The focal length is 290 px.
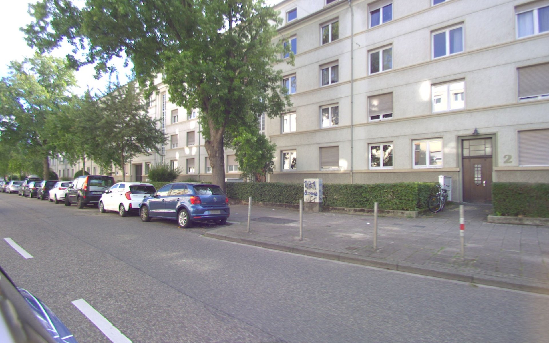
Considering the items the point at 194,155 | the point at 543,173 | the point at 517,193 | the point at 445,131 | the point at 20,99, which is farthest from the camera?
the point at 20,99

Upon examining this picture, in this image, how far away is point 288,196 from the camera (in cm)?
1352

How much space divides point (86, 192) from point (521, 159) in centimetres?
2202

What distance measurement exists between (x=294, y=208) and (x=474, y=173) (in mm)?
9967

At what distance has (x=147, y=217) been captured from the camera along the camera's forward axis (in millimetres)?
10229

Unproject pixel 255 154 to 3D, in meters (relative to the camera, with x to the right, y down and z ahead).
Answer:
(-0.83, -0.85, 15.86)

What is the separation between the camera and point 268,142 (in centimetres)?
1680

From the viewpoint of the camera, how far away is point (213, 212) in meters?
8.98

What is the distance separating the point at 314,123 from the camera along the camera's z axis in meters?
21.3

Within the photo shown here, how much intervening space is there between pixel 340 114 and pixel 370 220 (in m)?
11.8

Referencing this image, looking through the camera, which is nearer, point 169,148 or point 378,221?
point 378,221

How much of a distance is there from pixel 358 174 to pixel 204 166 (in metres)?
17.2

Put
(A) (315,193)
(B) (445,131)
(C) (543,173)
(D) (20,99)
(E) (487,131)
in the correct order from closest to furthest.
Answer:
(A) (315,193) → (C) (543,173) → (E) (487,131) → (B) (445,131) → (D) (20,99)

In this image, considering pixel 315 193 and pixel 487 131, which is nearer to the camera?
pixel 315 193

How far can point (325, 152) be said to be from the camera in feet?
68.2

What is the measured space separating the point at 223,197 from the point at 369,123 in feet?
41.1

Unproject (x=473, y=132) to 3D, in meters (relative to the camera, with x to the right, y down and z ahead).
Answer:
(10.56, -1.94, 14.81)

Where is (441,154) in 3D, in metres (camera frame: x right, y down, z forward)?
(9.57, -0.87, 15.95)

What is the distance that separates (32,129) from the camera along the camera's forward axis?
1469 inches

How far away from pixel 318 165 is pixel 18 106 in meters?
47.9

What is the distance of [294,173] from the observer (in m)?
22.3

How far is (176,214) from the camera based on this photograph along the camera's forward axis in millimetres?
9081

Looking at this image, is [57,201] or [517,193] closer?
[517,193]
